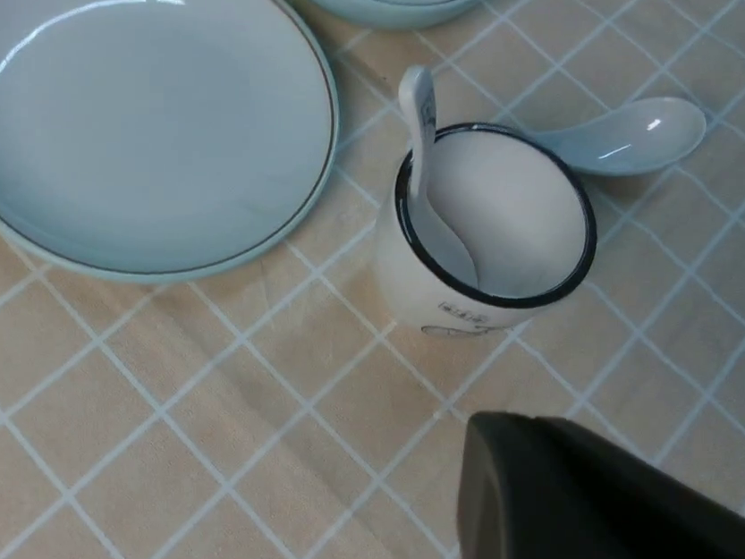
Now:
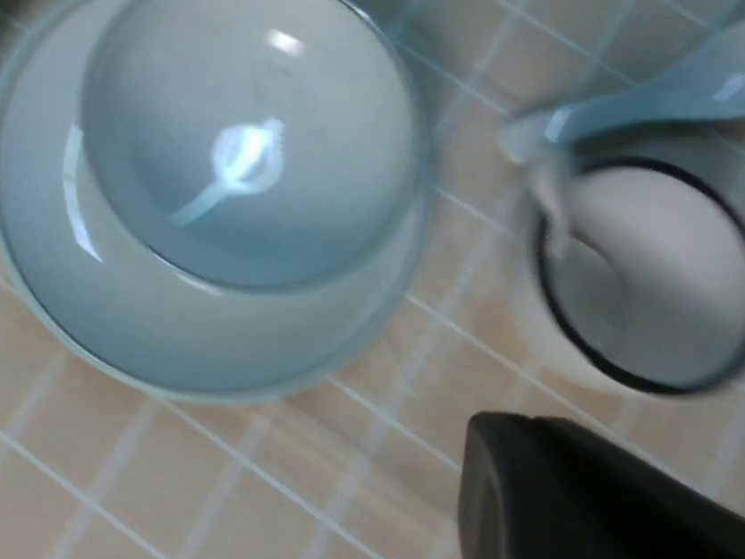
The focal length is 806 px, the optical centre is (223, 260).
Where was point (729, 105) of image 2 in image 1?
[613, 165]
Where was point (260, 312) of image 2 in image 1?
[153, 223]
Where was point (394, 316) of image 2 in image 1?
[276, 261]
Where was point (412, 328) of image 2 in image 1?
[290, 275]
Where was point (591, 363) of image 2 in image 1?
[426, 272]
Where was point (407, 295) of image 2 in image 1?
[292, 248]
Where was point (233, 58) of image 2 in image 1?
[188, 27]
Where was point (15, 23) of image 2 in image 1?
out of view
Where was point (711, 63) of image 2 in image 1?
[602, 131]
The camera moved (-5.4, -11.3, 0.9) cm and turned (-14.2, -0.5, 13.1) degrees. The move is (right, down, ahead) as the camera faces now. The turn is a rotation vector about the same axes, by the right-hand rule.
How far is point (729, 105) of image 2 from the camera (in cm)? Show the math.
Match in image 1: (613, 165)
Lens distortion: small
Corrected for the turn = (613, 165) rotated by (14.2, 0.5, -13.1) degrees = (594, -145)
Parallax in y = -145 - 105 = -250 px
Pixels from centre = -145 - 260 = -405 px
Depth = (focal length * move down - pixels from centre * move ahead) / parallax = (806 * (-11.3) - (-405) * 0.9) / (-250) = (-9107.8 - (-364.5)) / (-250) = -8743.3 / (-250) = 35.0 cm
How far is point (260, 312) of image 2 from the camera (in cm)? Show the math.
Match in image 1: (153, 223)
Lens distortion: small
Corrected for the turn = (153, 223) rotated by (14.2, 0.5, -13.1) degrees = (127, 35)
Parallax in y = 35 - 312 = -277 px
Pixels from centre = 35 - 260 = -225 px
Depth = (focal length * move down - pixels from centre * move ahead) / parallax = (806 * (-11.3) - (-225) * 0.9) / (-277) = (-9107.8 - (-202.5)) / (-277) = -8905.3 / (-277) = 32.1 cm
